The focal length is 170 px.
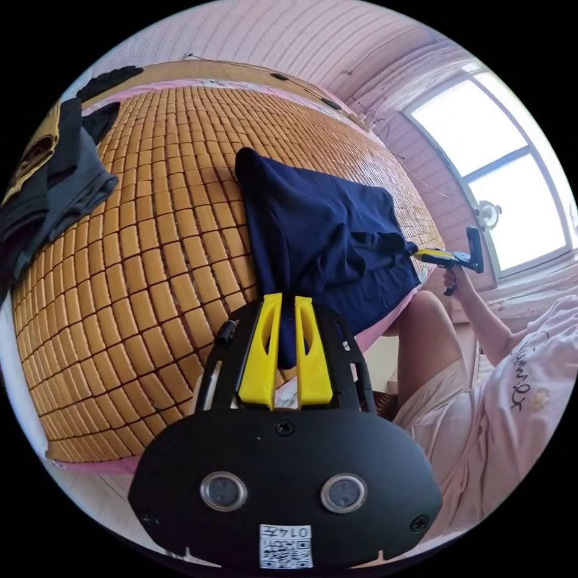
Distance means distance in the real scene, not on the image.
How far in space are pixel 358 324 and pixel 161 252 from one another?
1.119 feet

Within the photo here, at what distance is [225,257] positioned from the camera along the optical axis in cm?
21.4

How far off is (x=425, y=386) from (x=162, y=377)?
0.567m

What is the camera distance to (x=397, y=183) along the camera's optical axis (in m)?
0.758

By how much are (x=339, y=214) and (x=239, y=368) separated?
36.7 centimetres

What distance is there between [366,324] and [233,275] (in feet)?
0.876

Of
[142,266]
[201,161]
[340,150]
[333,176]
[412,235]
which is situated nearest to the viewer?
[142,266]

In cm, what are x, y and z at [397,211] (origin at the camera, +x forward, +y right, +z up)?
(57.8, 43.9, 34.7)

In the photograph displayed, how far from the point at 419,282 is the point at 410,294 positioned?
0.175 ft

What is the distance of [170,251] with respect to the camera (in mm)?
179

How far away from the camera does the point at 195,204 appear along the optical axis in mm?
204

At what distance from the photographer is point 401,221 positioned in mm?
577

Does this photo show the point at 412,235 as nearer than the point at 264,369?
No

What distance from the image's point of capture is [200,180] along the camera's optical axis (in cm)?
21.5

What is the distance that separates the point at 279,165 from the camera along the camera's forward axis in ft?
0.967

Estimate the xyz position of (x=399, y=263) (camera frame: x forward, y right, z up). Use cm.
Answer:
(43.3, 31.4, 9.2)

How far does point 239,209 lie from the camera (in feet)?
0.780

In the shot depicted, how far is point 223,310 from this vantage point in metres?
0.199

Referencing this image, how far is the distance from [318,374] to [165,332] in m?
0.183

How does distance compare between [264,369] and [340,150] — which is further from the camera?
[340,150]

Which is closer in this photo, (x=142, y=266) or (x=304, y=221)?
(x=142, y=266)

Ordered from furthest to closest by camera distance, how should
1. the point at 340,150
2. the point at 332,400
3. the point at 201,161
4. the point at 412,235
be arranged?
the point at 412,235, the point at 340,150, the point at 201,161, the point at 332,400

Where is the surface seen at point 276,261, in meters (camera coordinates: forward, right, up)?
(0.240, -0.023, 0.048)
